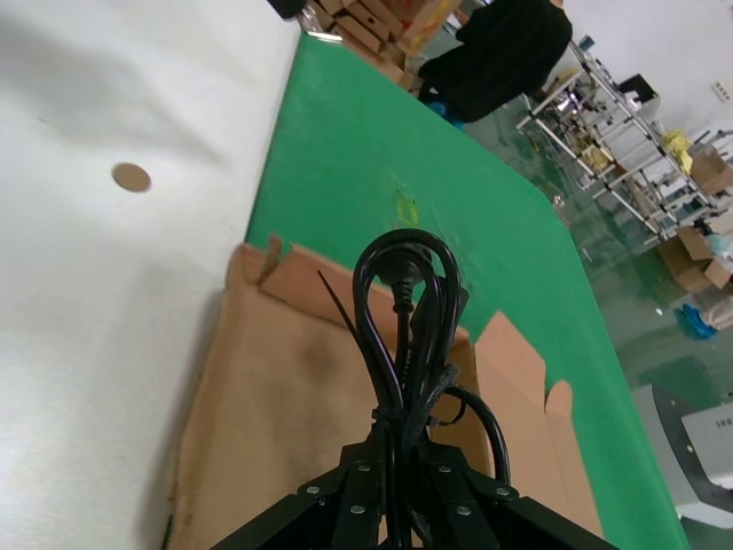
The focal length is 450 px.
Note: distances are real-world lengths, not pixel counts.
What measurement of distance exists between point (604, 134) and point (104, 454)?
5087 millimetres

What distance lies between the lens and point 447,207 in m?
0.60

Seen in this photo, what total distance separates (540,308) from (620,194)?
197.85 inches

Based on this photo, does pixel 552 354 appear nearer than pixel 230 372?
No

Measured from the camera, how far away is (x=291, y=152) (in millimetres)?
453

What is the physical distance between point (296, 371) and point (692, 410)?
2.53 metres

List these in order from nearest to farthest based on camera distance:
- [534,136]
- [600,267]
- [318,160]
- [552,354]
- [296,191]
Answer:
1. [296,191]
2. [318,160]
3. [552,354]
4. [600,267]
5. [534,136]

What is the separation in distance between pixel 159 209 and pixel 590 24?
16.646 feet

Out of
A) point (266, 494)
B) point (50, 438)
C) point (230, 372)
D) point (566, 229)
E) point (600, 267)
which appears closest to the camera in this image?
point (50, 438)

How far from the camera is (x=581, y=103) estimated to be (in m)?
4.40

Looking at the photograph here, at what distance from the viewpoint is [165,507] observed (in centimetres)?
23.2

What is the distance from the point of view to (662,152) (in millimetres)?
3843

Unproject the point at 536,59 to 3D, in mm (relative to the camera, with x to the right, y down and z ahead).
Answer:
(783, -1022, 2079)

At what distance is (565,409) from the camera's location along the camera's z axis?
0.51m

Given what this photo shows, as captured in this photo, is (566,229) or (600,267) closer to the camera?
(566,229)

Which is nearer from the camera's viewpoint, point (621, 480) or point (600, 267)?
point (621, 480)

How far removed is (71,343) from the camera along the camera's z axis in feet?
0.81

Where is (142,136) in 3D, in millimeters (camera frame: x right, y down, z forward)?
(-179, -111, 352)

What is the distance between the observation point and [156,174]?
341 mm

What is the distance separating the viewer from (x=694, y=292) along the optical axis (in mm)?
4779

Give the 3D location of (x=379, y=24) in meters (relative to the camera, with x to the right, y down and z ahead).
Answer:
(0.036, -0.866, 1.524)

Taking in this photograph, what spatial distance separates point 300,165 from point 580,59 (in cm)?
436.5

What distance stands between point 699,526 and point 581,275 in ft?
8.03
